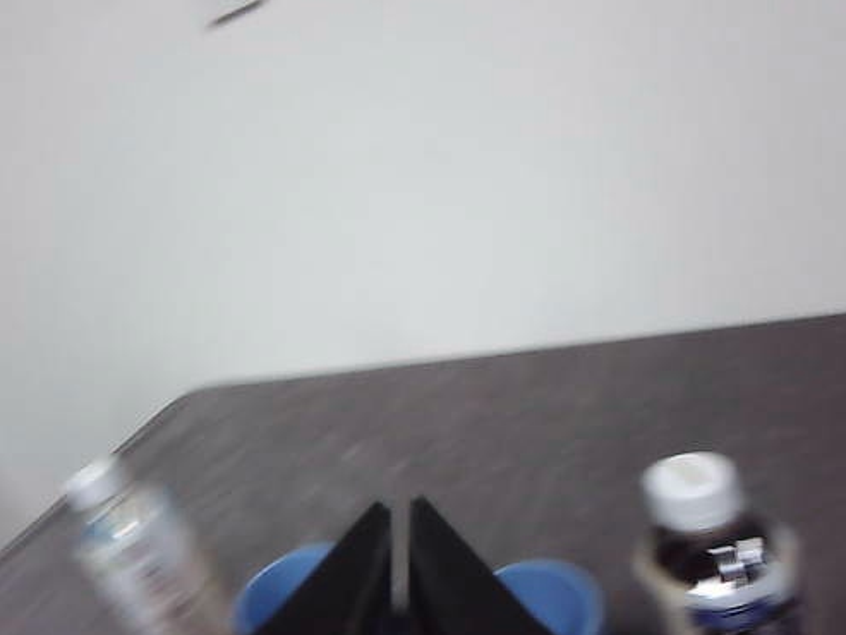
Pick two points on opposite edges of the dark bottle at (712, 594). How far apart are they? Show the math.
True span ≈ 5.6 cm
Edges: (658, 605), (799, 578)
Span in the image = √((799 − 658)² + (605 − 578)²) = 144 px
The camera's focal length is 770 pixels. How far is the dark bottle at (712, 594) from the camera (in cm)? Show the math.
Depth = focal length × true span / span in the image = 770 × 5.6 / 144 = 29.9 cm
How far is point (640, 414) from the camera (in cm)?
72.1
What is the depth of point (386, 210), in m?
0.903
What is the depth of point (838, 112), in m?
0.671
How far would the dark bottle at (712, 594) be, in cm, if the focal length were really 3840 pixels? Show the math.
Depth = focal length × true span / span in the image = 3840 × 5.6 / 144 = 149.3 cm
